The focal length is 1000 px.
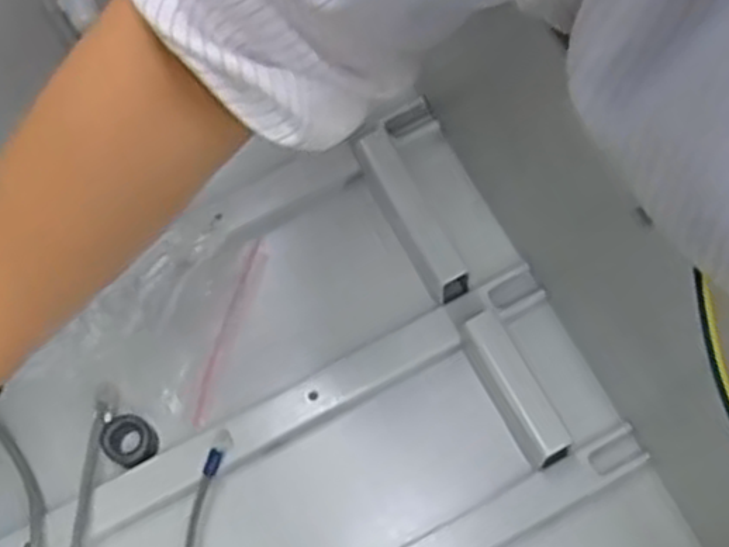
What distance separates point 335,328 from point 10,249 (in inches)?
8.22

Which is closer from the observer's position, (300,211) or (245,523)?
(245,523)

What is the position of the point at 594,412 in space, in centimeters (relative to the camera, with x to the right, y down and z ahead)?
(13.1, 7.9, 55.9)

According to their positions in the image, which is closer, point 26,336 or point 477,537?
point 26,336

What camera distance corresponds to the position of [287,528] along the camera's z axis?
555 mm

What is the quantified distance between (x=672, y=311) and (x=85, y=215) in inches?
12.92

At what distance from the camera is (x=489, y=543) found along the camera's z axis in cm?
53.7

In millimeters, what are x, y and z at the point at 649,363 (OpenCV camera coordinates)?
(163, 52, 564)

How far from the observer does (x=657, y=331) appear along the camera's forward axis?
1.864 ft

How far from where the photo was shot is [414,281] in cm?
59.6

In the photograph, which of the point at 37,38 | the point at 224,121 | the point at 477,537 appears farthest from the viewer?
the point at 37,38

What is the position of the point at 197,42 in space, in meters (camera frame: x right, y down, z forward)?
(-0.059, -0.082, 0.364)

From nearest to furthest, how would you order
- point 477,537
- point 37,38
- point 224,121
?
point 224,121, point 477,537, point 37,38

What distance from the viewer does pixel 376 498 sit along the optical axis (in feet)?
1.83

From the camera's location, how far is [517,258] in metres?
0.60

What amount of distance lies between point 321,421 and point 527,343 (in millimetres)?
128

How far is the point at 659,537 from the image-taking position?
531mm

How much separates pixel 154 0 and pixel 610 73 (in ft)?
0.54

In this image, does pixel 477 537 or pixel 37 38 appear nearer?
pixel 477 537

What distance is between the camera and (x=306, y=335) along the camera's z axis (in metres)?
0.59

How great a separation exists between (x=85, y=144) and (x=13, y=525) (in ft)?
0.84

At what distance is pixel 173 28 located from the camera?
0.36 metres

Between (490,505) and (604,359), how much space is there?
0.11m
